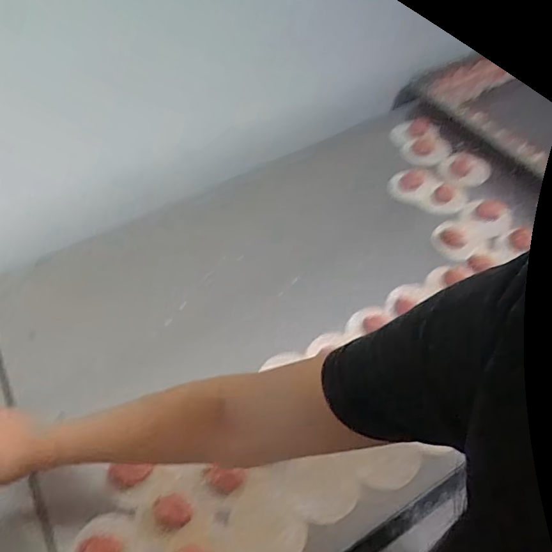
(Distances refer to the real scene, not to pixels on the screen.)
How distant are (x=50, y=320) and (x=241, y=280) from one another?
0.948ft

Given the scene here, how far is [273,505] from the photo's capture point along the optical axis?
0.551 metres

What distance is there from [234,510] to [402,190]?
577 millimetres

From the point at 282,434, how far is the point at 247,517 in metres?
0.232

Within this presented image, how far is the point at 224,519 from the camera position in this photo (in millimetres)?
542

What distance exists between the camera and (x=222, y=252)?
2.555 ft

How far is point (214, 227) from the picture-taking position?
2.647 ft

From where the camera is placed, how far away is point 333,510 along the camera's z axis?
0.546 meters

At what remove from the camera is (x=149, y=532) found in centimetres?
53.2

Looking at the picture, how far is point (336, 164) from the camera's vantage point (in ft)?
3.073

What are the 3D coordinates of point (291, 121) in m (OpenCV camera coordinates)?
(0.028, -0.278, 0.879)

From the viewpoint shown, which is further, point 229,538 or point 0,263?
point 0,263

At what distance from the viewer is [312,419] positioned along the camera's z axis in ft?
1.184

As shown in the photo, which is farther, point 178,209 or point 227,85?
point 178,209

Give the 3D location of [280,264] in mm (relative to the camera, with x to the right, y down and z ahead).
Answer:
(8, -19, 782)

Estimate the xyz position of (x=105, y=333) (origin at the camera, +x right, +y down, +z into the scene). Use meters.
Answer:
(-0.258, 0.087, 0.735)

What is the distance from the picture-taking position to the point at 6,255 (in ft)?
3.052

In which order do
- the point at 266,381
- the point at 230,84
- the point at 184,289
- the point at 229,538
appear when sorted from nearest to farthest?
the point at 266,381
the point at 229,538
the point at 230,84
the point at 184,289

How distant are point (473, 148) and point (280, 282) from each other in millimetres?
437

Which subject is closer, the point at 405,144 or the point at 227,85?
the point at 227,85

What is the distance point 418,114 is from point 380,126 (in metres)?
0.084

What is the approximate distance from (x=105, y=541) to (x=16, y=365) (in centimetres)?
29.0

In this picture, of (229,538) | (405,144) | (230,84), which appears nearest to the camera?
(229,538)
